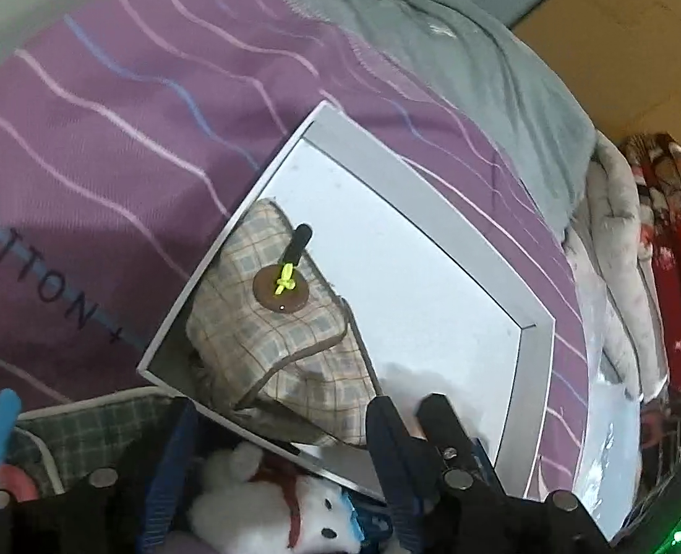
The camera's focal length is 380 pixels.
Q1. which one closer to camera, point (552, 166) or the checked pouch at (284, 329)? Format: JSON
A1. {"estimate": "checked pouch at (284, 329)"}

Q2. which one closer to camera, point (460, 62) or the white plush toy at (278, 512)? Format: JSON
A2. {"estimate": "white plush toy at (278, 512)"}

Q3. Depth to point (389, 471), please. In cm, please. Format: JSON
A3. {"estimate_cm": 8.6}

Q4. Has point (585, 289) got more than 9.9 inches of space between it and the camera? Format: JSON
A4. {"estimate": true}

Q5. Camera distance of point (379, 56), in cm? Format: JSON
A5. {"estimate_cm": 33.0}

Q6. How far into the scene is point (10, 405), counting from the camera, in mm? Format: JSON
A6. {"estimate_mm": 77}

